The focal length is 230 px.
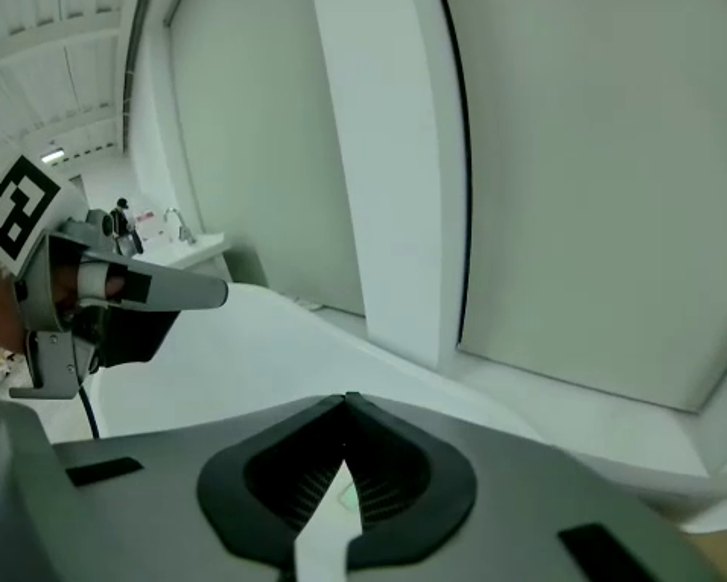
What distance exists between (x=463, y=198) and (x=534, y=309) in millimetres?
317

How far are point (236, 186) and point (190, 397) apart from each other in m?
0.98

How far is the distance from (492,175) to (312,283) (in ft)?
2.50

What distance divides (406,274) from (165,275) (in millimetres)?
422

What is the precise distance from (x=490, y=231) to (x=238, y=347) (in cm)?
90.1

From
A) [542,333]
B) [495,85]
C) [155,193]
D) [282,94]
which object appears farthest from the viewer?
[155,193]

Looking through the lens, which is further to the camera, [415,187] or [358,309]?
[358,309]

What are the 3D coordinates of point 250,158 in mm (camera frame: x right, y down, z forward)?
(-483, -571, 832)

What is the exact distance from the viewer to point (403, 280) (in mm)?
490

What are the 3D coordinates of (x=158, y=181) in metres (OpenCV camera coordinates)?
(-1.674, -0.894, 1.361)

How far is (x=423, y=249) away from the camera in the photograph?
0.43 m

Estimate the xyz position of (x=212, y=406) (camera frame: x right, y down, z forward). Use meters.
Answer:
(-0.536, 0.424, 0.682)

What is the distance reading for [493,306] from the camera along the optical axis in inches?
21.94

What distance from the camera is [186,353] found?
71.1 centimetres

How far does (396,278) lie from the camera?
499 mm

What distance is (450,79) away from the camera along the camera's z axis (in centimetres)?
32.4

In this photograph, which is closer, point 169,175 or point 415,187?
point 415,187

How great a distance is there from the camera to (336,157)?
1.978 ft

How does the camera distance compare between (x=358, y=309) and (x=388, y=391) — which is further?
(x=358, y=309)

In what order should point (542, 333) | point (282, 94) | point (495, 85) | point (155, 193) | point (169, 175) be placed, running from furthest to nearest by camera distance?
point (155, 193) > point (169, 175) > point (282, 94) > point (542, 333) > point (495, 85)

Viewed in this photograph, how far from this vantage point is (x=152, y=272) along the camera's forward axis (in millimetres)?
112

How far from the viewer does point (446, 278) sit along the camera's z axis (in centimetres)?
45.6

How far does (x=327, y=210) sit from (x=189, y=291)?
0.64m
